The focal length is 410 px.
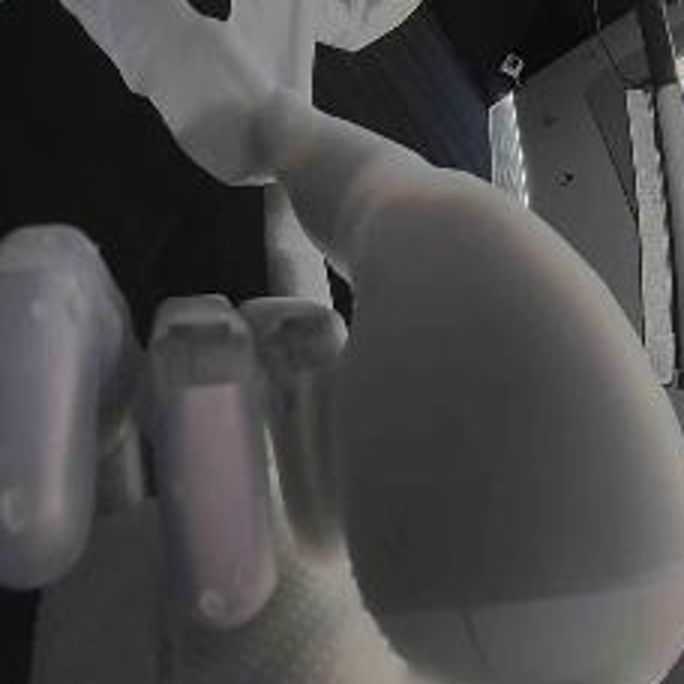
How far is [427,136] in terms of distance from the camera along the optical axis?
1697 mm

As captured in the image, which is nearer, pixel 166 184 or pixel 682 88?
pixel 682 88

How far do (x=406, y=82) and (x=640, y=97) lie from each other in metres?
1.440

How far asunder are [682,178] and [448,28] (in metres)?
2.566

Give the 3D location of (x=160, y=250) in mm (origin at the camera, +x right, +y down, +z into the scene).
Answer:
(-345, -130, 715)

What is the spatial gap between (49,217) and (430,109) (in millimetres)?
1738

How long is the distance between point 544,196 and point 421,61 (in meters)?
0.880

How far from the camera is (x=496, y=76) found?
8.269 feet

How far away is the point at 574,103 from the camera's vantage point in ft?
6.369

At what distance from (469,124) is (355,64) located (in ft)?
3.641

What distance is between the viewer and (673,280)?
39.3 centimetres

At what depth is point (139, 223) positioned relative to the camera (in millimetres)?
689

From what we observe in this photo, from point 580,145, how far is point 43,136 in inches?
87.86

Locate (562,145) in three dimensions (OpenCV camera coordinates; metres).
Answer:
(1.221, -0.842, 1.895)

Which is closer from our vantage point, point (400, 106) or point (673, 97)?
point (673, 97)

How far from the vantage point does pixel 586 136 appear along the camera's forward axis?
69.25 inches

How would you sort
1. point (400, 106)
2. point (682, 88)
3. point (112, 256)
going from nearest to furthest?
1. point (682, 88)
2. point (112, 256)
3. point (400, 106)

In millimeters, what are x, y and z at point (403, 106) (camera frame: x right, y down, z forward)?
(263, -815, 1604)

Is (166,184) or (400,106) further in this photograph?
(400,106)

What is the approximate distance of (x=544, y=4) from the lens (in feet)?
6.710

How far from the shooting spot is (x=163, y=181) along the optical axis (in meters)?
0.736

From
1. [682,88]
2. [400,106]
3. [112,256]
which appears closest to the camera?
[682,88]

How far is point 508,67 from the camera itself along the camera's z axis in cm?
243.7
